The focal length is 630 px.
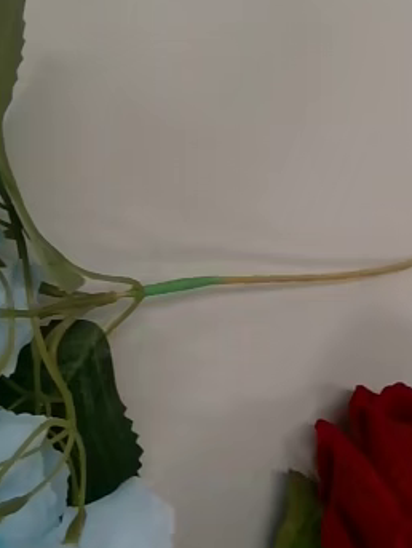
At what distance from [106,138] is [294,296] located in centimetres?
10.0

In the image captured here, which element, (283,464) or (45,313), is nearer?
(45,313)

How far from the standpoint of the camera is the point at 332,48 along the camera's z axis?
254mm

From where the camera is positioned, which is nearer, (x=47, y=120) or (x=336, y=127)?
(x=47, y=120)

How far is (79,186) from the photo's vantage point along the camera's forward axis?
0.224 m

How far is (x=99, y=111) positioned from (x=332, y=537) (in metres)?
0.175

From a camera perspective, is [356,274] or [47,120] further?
[356,274]

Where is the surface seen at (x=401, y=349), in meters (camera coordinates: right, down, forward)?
(0.089, 0.034, 0.285)

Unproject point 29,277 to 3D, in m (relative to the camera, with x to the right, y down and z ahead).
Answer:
(-0.057, 0.001, 0.208)

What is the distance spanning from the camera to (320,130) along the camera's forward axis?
25.6 centimetres

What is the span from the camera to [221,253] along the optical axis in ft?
0.811

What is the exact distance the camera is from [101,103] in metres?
0.223

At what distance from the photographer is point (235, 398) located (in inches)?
10.14

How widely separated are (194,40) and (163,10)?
16mm

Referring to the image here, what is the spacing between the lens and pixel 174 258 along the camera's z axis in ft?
0.789

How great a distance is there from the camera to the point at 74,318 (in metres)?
0.221

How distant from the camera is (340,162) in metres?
0.262

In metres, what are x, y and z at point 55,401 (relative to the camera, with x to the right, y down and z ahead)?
(-0.049, 0.041, 0.210)

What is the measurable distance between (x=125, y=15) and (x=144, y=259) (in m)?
0.090

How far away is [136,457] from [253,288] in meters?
0.078
